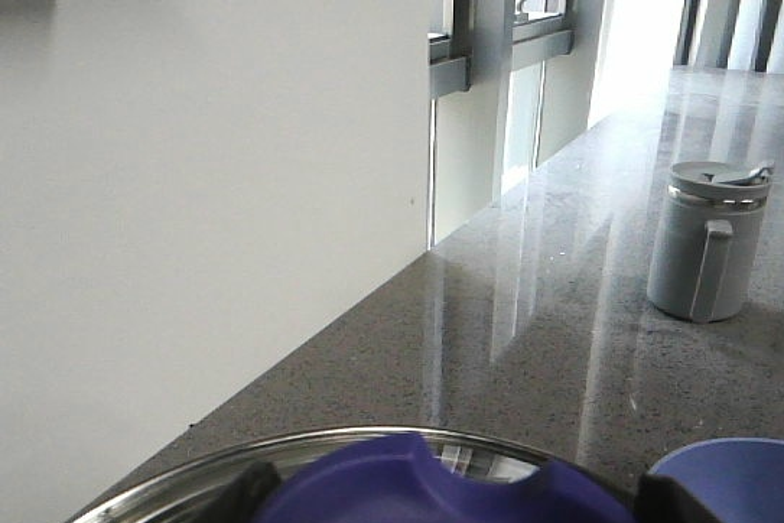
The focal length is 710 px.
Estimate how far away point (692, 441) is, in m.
0.47
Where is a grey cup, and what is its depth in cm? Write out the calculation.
Position in the image: (711, 223)
Edges: (690, 320), (723, 163)
Size in the image = √((723 − 690)² + (320 − 163)²) = 160 px
Physical size ≈ 14.2 cm
Depth = focal length × physical size ÷ size in the image = 710 × 14.2 ÷ 160 = 63.0 cm
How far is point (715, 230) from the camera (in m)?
0.57
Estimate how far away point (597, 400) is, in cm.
51.2
